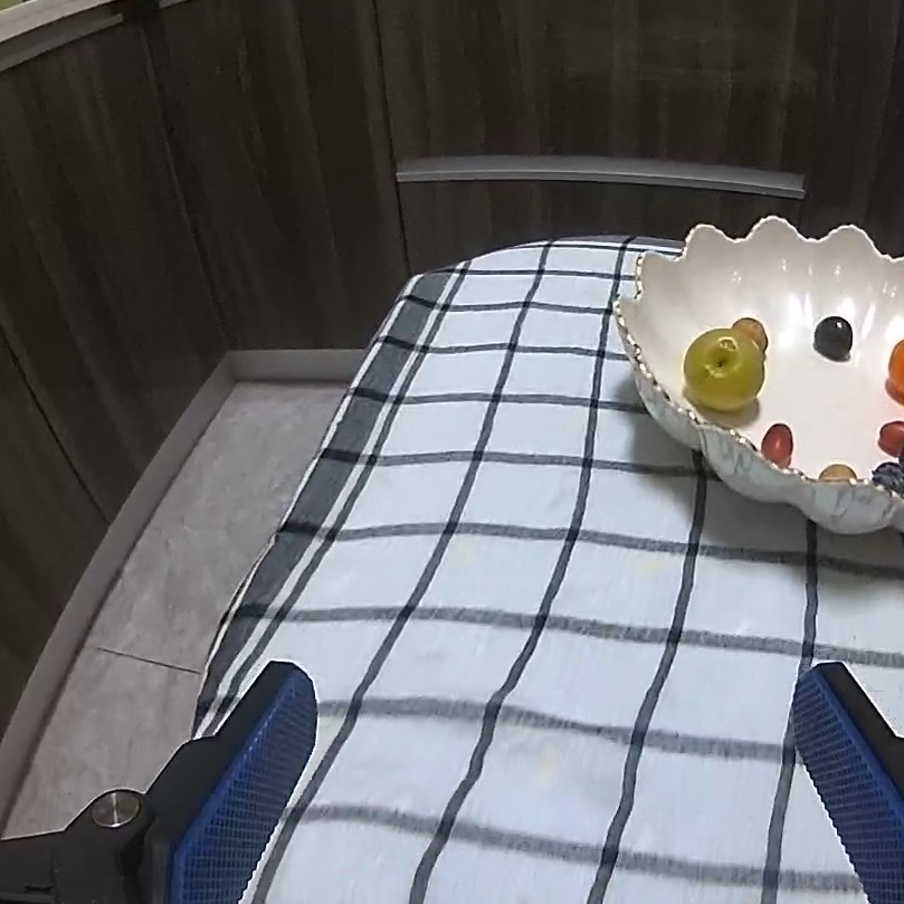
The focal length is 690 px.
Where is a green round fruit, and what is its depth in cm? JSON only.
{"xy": [726, 368], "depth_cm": 37.5}
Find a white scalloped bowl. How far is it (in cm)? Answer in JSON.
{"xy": [776, 277], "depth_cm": 46.3}
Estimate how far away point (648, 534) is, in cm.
34.7
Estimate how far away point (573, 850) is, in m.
0.232
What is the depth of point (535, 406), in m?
0.417
